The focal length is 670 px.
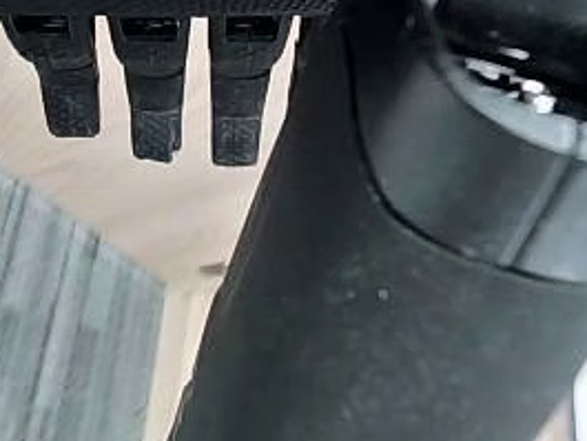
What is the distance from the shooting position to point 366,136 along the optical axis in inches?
2.36

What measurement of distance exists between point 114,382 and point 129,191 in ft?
0.787

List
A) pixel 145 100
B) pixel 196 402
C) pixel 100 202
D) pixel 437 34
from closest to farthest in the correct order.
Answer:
pixel 437 34, pixel 196 402, pixel 145 100, pixel 100 202

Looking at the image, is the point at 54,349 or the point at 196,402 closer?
the point at 196,402

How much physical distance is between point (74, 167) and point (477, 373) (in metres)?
0.637

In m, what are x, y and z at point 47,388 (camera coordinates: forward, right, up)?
(0.721, -0.262, -0.178)

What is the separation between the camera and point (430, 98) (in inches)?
2.22

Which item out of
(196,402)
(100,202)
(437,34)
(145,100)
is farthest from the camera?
(100,202)

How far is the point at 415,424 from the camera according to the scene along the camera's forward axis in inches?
2.78

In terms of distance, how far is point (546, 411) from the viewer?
2.78 inches

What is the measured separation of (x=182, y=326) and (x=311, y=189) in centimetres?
74.9

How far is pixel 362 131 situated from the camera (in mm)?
60

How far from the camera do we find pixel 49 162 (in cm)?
66.1

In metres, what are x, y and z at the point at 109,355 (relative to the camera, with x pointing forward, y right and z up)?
(0.773, -0.210, -0.153)

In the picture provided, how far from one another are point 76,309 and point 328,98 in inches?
29.13

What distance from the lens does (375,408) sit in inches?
2.75

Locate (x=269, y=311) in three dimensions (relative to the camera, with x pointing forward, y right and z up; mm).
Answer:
(70, -3, -9)

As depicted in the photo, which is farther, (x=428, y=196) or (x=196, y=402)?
(x=196, y=402)

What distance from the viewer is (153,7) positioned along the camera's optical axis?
9.2 centimetres

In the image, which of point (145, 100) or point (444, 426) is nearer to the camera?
point (444, 426)

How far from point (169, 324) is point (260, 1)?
29.47 inches

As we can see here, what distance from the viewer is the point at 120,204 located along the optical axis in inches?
27.25

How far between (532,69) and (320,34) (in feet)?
0.068
